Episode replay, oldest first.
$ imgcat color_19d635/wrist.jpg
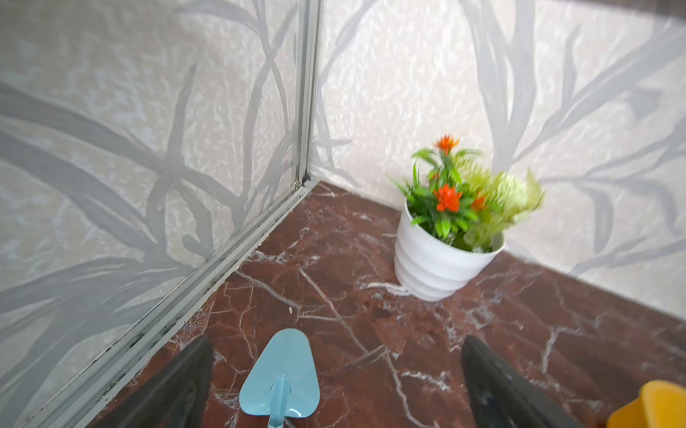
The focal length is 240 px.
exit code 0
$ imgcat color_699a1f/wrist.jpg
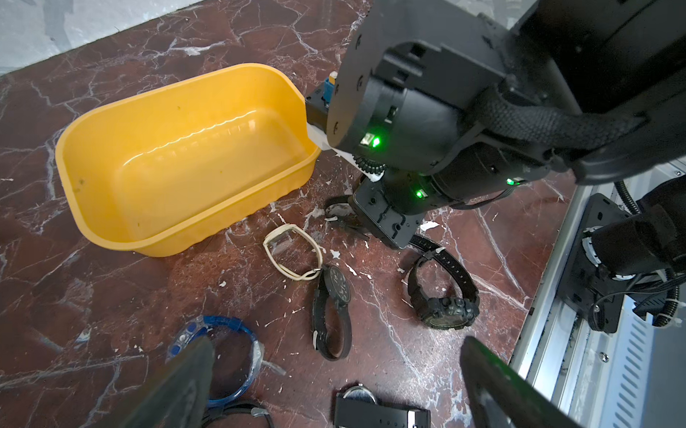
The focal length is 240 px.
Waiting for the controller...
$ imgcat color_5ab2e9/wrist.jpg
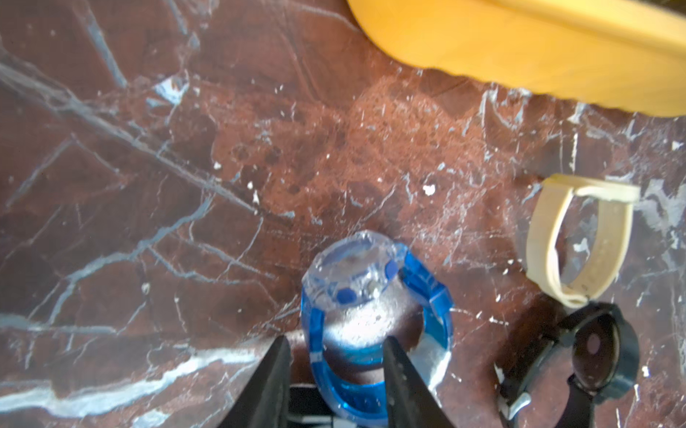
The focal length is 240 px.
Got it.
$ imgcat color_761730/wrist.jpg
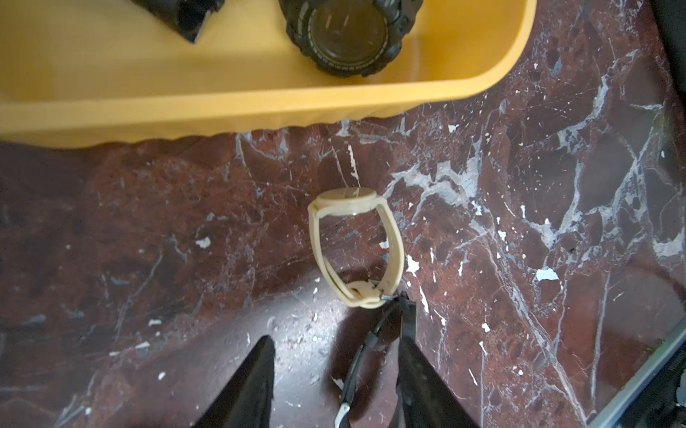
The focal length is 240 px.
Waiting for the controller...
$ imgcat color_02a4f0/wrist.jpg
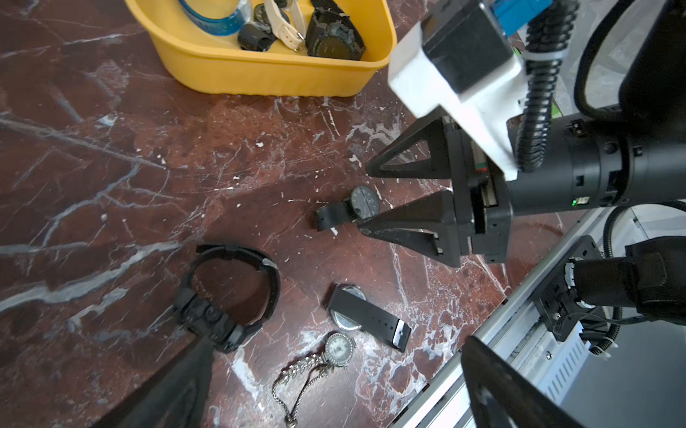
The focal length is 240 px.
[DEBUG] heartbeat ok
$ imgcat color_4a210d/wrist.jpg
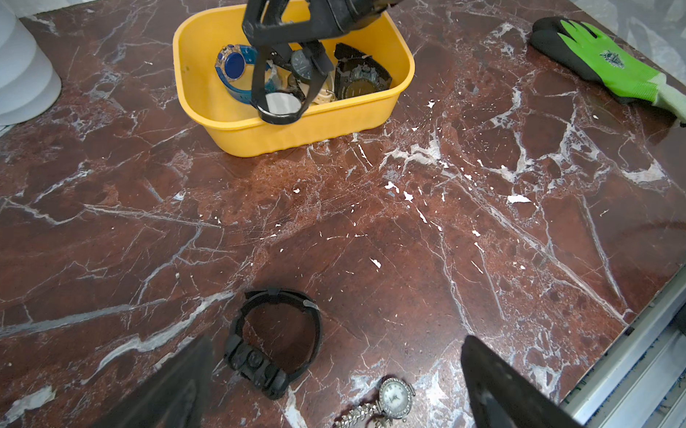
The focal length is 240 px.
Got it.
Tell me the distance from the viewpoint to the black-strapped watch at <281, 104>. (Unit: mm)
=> ~218 mm
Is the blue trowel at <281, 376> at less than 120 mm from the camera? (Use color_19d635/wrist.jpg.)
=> nope
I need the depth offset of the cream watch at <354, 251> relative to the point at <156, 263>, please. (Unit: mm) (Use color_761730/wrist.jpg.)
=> ~34 mm
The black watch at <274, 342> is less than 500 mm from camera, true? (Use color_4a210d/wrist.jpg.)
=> yep
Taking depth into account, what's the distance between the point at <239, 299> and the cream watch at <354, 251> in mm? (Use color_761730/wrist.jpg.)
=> ~70 mm
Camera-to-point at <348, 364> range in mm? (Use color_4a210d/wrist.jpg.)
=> ~217 mm
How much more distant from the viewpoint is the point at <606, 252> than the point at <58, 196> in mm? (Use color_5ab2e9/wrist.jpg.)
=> ~43 mm
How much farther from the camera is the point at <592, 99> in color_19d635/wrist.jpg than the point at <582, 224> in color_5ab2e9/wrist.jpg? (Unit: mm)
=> 207 mm
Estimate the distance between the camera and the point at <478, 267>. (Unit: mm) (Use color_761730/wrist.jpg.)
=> ~186 mm
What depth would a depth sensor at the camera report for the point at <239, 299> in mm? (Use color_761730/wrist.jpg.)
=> ~132 mm
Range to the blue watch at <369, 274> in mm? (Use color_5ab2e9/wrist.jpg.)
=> ~85 mm
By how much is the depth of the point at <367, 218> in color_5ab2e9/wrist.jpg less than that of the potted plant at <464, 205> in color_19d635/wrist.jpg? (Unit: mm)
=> 152 mm
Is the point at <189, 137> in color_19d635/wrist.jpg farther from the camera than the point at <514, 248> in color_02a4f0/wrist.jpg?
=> nope
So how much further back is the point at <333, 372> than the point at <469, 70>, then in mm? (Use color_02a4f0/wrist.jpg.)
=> ~119 mm
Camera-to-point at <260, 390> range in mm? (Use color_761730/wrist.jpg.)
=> ~77 mm
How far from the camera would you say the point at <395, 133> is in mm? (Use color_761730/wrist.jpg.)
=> ~160 mm
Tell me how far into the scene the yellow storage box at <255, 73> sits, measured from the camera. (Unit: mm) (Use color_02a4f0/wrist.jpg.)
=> ~222 mm
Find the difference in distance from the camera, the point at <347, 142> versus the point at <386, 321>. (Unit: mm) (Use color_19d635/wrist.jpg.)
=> ~198 mm
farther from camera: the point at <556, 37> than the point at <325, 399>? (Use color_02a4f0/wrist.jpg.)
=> nope
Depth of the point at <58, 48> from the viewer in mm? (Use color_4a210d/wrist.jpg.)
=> ~317 mm
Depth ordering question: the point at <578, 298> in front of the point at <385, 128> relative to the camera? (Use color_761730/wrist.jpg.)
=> nope
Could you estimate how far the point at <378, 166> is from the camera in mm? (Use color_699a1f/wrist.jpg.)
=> ~204 mm
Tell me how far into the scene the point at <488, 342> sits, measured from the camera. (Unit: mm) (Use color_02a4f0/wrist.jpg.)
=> ~307 mm
